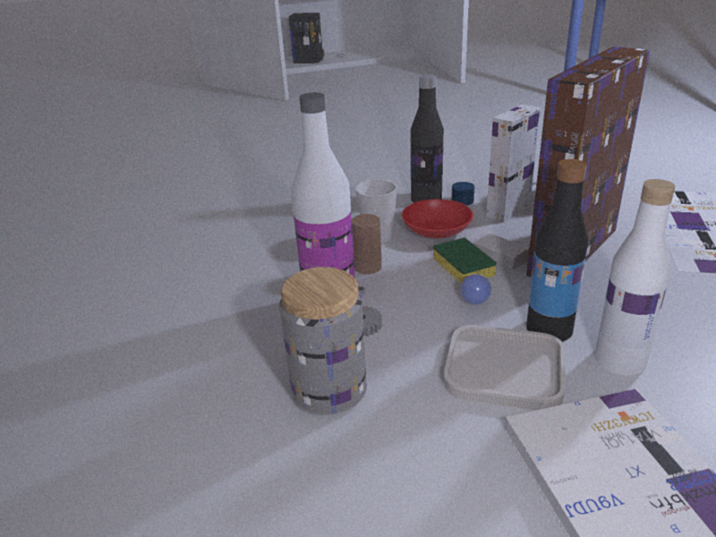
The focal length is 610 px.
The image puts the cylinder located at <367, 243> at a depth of 915mm.
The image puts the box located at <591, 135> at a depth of 791mm.
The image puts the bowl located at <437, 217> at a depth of 1084mm.
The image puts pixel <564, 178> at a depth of 683mm.
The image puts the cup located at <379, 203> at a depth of 980mm.
